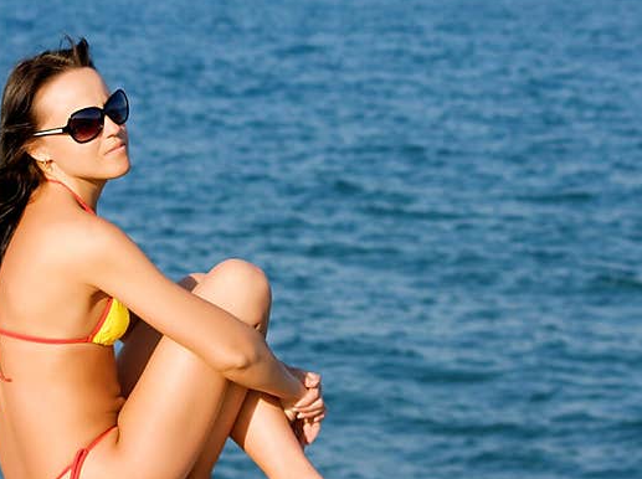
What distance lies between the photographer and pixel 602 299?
18956 mm

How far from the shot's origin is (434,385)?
16.7 metres

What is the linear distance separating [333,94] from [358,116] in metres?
1.22

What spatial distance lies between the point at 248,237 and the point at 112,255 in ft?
52.3

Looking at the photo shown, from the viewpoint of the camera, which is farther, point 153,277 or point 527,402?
point 527,402

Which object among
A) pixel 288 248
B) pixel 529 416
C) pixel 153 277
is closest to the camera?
pixel 153 277

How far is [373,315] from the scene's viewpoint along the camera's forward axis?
1829cm

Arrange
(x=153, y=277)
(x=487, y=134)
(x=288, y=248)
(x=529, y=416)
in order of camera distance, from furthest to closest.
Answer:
(x=487, y=134) > (x=288, y=248) > (x=529, y=416) > (x=153, y=277)

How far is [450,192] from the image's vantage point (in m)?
21.9

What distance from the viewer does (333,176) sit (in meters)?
22.4

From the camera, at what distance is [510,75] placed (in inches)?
1045

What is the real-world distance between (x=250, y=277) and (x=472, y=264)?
15282mm

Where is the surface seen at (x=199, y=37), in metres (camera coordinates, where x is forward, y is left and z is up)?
(28.39, 2.19, 3.63)

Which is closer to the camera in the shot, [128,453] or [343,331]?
[128,453]

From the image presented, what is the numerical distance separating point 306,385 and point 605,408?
1203 cm

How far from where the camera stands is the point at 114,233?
14.1 feet

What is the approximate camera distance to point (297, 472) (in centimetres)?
465

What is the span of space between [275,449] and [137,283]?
0.77 metres

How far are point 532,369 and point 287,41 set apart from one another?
41.9 feet

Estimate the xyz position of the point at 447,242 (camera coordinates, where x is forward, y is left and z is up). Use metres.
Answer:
(20.30, -1.63, -0.04)

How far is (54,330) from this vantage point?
172 inches

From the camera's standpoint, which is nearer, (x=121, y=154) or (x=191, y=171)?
(x=121, y=154)

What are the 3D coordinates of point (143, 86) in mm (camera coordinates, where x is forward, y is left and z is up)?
(25314, 2855, 2465)
